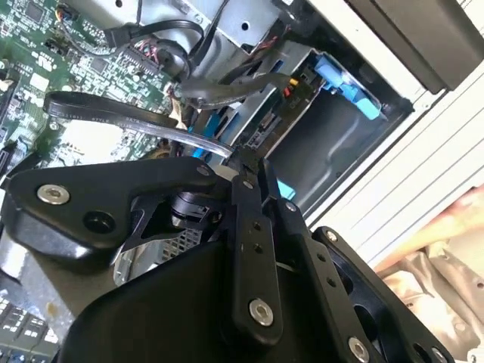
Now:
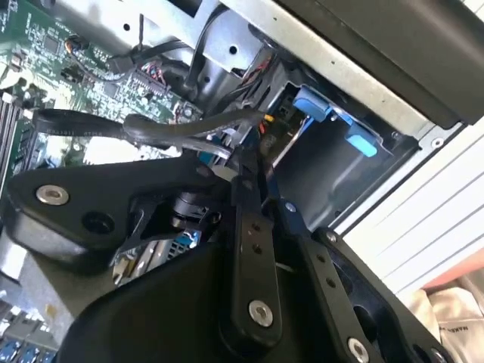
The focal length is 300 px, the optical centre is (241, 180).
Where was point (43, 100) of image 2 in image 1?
[18, 72]
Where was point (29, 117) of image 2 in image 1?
[3, 89]
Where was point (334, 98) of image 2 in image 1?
[348, 66]
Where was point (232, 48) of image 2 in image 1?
[244, 25]
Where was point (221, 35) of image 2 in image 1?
[236, 10]
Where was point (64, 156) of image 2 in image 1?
[37, 137]
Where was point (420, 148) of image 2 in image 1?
[414, 110]
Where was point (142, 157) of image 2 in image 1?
[126, 139]
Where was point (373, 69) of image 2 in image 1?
[387, 38]
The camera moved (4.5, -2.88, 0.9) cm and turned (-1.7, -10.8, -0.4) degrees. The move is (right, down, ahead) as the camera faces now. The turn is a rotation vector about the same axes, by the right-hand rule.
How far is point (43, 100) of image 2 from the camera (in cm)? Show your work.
Match in image 1: (18, 72)
Lens distortion: small
With the camera's turn undone = (18, 72) rotated by (1.7, 10.8, 0.4) degrees = (95, 73)
Parallax in x = 95 - 43 = 52 px
Pixels from centre = 95 - 241 = -146 px
Depth = (focal length * move right - pixels from centre * move ahead) / parallax = (300 * 4.5 - (-146) * 0.9) / 52 = (1350 - (-131.4)) / 52 = 1481.4 / 52 = 28.5 cm
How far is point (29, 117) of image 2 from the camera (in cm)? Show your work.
Match in image 1: (3, 89)
Lens distortion: small
With the camera's turn undone = (3, 89) rotated by (1.7, 10.8, 0.4) degrees = (83, 89)
Parallax in x = 83 - 29 = 54 px
Pixels from centre = 83 - 241 = -158 px
Depth = (focal length * move right - pixels from centre * move ahead) / parallax = (300 * 4.5 - (-158) * 0.9) / 54 = (1350 - (-142.2)) / 54 = 1492.2 / 54 = 27.6 cm
